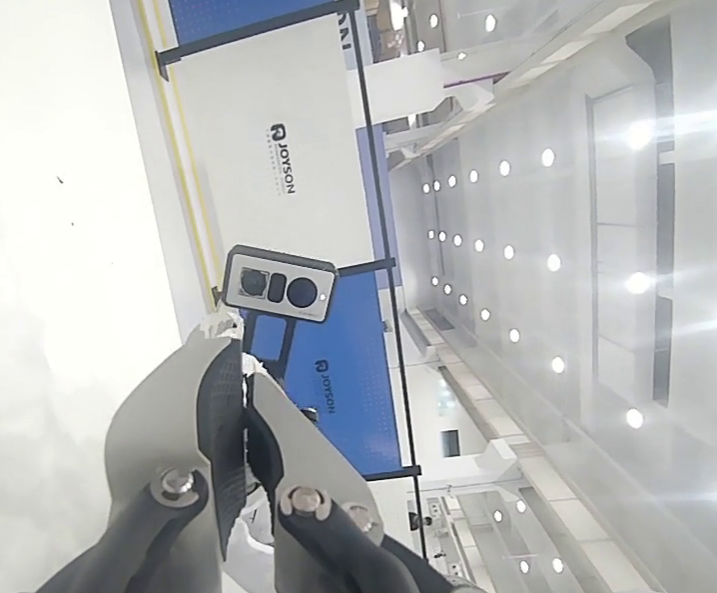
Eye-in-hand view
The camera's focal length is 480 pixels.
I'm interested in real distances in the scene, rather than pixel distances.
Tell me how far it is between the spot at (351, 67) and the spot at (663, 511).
Estimated: 498.5 cm.
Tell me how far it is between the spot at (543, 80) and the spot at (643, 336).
Estimated: 341.8 cm.
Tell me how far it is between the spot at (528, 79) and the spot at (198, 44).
Estimated: 494.5 cm.
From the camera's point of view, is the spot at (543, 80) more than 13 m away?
No
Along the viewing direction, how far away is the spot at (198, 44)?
Roughly 288.6 cm from the viewpoint.
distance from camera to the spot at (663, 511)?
Close to 493.8 cm.
